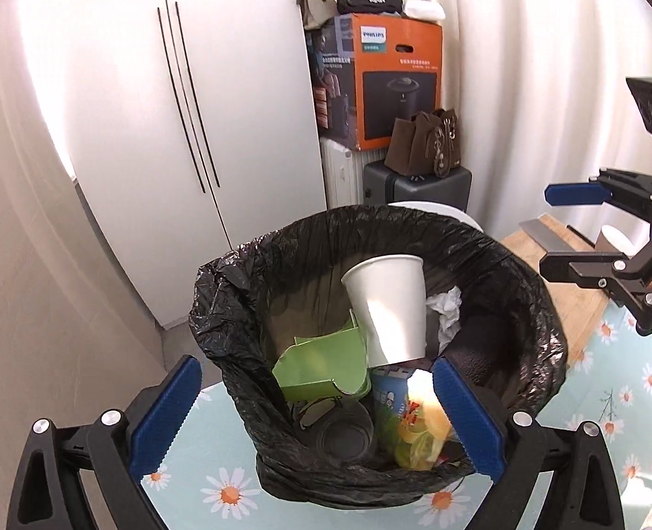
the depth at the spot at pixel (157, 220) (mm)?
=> 1018mm.
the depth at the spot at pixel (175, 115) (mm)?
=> 837mm.
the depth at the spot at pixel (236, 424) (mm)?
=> 294mm.
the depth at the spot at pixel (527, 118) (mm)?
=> 693mm.
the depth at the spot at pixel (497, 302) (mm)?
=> 222mm.
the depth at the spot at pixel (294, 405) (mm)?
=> 233mm.
